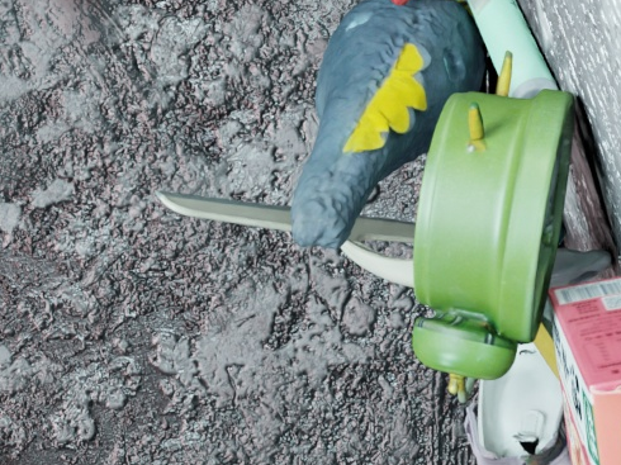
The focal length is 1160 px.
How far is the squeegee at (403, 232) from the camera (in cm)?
68.5
